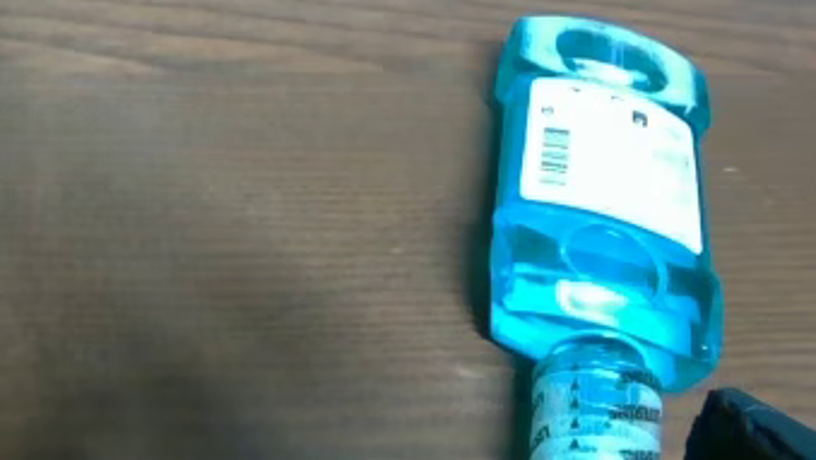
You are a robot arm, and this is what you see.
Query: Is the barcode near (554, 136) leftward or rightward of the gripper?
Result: With respect to the fingers, the barcode near (554, 136) is located on the right.
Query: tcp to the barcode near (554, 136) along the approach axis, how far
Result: The axial distance from the jaws to the barcode near (554, 136) is 15.8 cm.
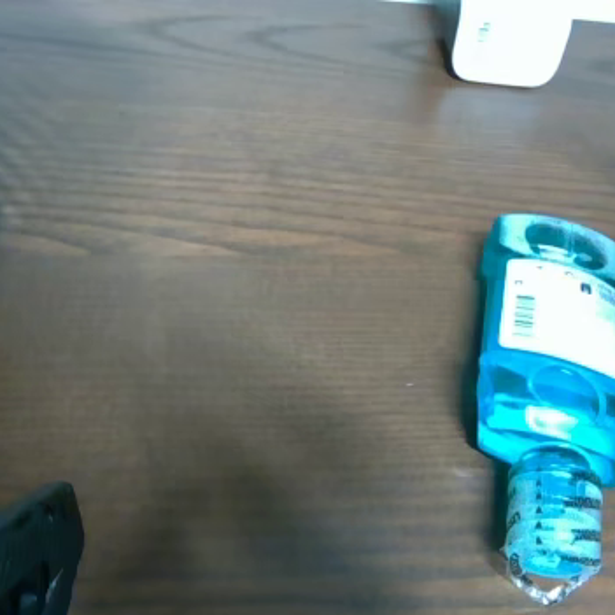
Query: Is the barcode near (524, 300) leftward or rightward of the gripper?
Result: With respect to the fingers, the barcode near (524, 300) is located on the right.
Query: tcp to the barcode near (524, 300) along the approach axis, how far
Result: The axial distance from the jaws to the barcode near (524, 300) is 15.8 cm.
